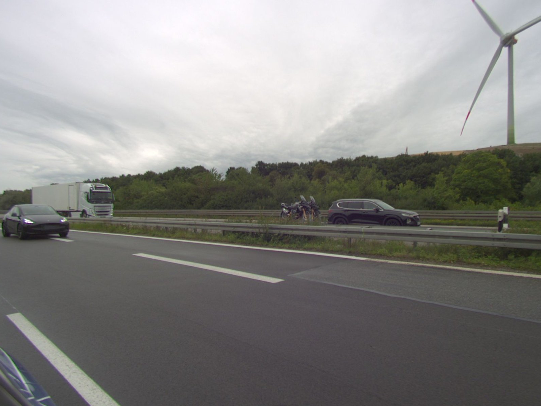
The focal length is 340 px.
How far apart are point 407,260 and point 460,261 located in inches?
46.2

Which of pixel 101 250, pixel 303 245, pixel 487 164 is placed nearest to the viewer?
pixel 303 245

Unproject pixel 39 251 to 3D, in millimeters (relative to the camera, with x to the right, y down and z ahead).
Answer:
(-7943, 1624, 11951)

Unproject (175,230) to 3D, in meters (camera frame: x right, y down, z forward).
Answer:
(-4.44, 1.24, 15.96)

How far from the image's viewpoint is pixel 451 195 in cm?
2914

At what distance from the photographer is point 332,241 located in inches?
434

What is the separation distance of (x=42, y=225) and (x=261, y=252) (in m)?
13.8

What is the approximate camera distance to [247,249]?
11.3 metres

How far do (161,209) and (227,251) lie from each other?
124ft

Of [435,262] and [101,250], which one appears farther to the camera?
[101,250]

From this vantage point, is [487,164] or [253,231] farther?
[487,164]

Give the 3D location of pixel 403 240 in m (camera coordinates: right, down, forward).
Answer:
(3.51, 0.95, 8.75)

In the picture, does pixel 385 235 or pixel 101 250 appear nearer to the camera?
pixel 385 235

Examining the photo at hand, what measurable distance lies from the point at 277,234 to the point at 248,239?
58.1 inches

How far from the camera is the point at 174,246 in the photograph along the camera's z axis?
12.9m

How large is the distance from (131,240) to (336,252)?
1006 cm

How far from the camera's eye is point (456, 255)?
25.8ft

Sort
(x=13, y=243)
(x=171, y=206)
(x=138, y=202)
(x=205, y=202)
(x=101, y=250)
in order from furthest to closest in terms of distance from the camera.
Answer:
(x=138, y=202) → (x=171, y=206) → (x=205, y=202) → (x=13, y=243) → (x=101, y=250)

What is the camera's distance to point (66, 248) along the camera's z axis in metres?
12.7

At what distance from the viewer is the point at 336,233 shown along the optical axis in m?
10.2

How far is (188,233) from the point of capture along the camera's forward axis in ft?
49.3

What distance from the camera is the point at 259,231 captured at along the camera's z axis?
12.3 metres

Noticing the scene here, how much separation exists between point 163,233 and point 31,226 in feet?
23.4
